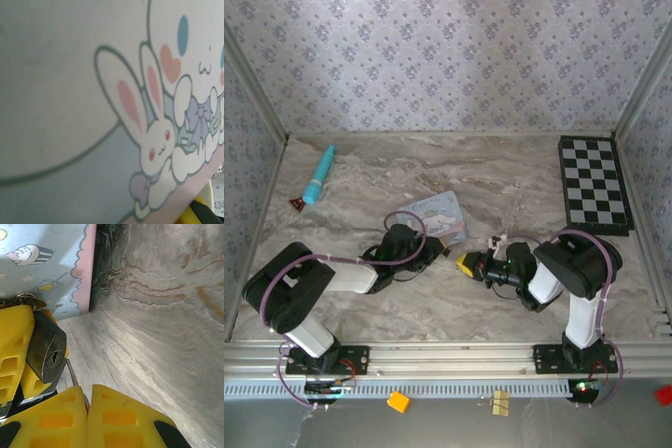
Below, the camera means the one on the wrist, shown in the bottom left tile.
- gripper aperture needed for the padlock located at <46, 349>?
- 2.1 centimeters
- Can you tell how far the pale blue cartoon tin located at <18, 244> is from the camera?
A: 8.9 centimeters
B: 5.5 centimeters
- A
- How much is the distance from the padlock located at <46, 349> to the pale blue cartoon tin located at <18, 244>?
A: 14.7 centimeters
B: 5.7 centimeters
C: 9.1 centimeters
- B
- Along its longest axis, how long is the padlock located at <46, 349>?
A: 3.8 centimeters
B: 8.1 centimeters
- A
